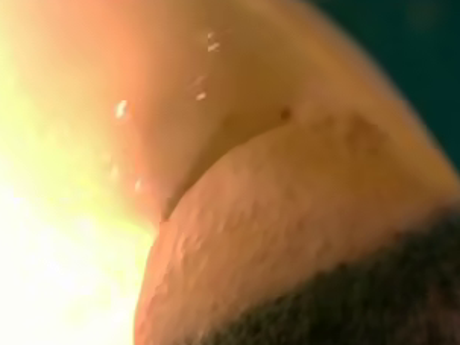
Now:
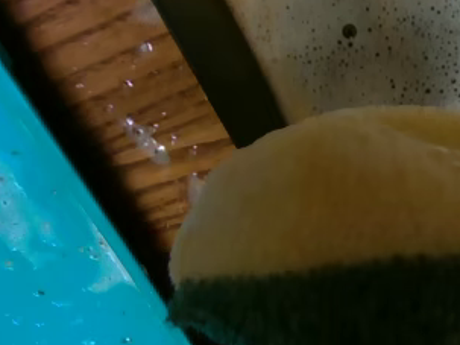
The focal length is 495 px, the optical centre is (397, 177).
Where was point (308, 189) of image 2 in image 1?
moved
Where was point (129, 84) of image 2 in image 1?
out of view
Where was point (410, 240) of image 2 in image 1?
moved
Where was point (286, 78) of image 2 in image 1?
out of view
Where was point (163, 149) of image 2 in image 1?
out of view
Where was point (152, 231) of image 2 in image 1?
out of view
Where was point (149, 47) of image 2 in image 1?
out of view
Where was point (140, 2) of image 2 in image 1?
out of view
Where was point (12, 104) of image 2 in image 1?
out of view
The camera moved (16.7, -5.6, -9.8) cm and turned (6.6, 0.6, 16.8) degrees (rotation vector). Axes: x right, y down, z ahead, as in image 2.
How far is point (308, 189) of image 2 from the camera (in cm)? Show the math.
Same point in image 1: it moved, so can't triangulate
Estimated depth ≈ 7.5 cm
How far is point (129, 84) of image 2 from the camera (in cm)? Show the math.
Same point in image 1: out of view, so can't triangulate
Estimated depth ≈ 14.6 cm
